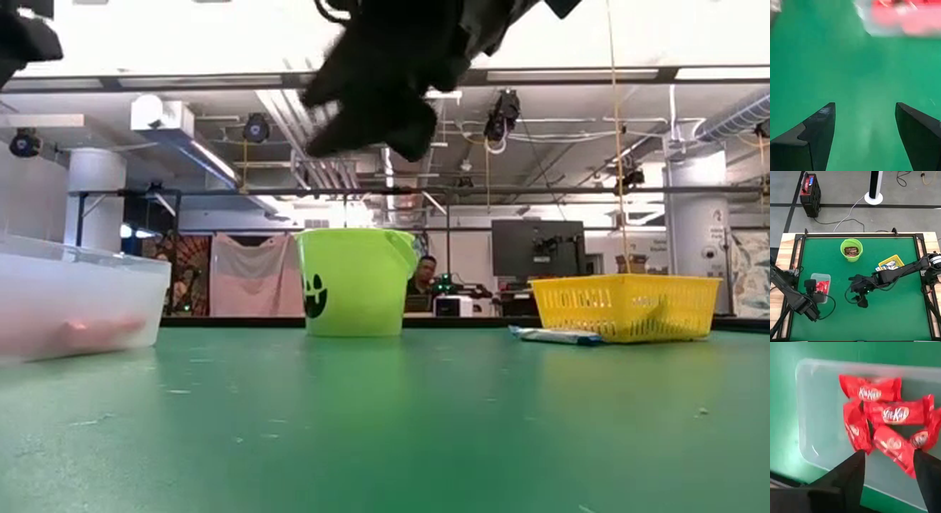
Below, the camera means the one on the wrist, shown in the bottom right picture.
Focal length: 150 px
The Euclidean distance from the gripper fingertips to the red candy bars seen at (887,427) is 0.078 m.
